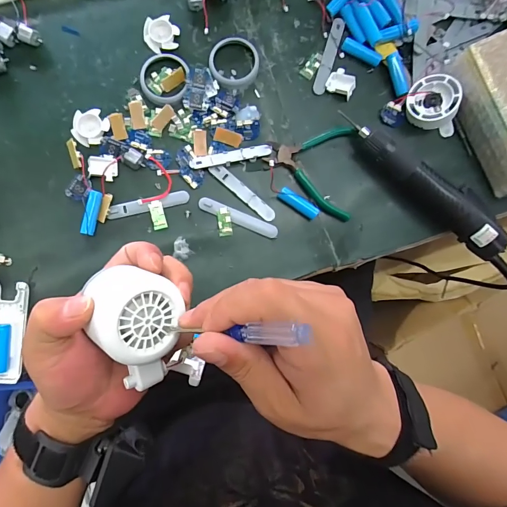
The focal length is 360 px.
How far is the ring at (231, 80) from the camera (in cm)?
41.5
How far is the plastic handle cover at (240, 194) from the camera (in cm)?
41.0
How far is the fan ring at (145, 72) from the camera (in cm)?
41.0
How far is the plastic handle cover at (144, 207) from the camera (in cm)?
40.4
